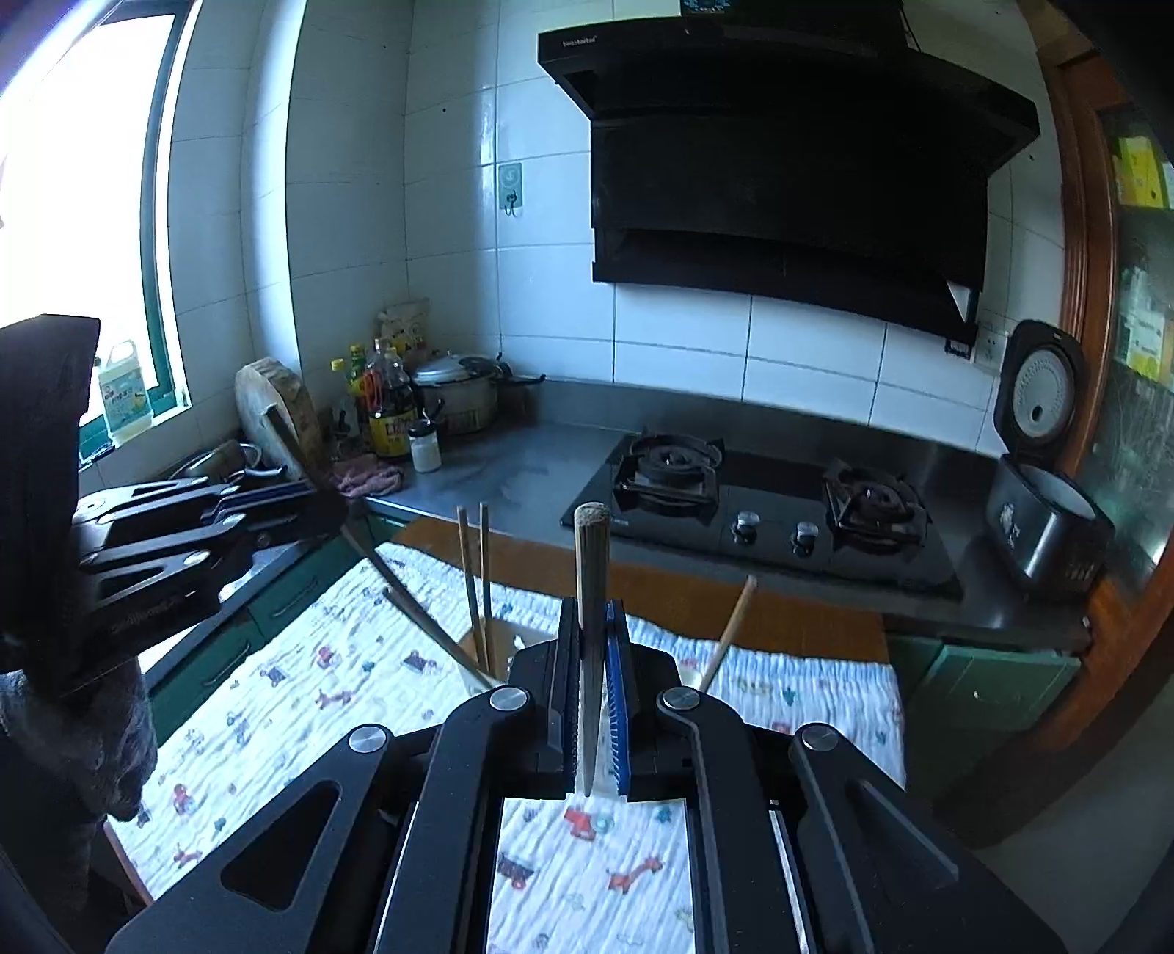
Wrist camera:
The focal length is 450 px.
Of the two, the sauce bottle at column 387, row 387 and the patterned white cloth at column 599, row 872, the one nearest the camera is the patterned white cloth.
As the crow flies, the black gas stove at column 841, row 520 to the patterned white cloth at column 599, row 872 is 28.6 inches.
